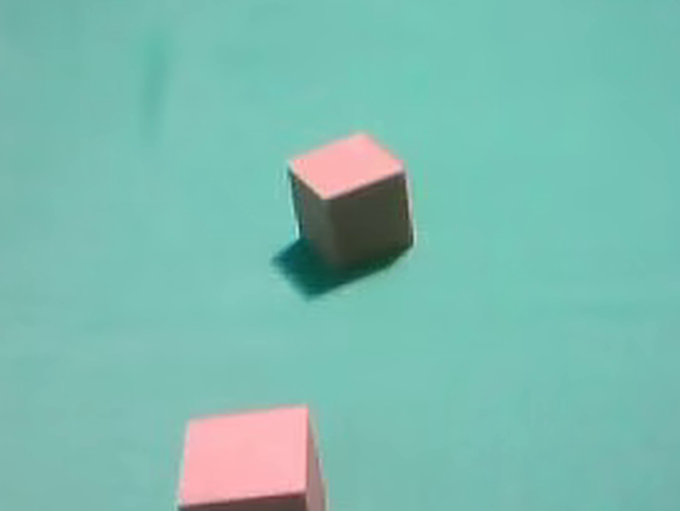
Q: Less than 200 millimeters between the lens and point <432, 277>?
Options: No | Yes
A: No
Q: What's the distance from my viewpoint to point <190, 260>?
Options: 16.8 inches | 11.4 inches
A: 16.8 inches
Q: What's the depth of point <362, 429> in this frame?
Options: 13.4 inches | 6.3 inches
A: 13.4 inches
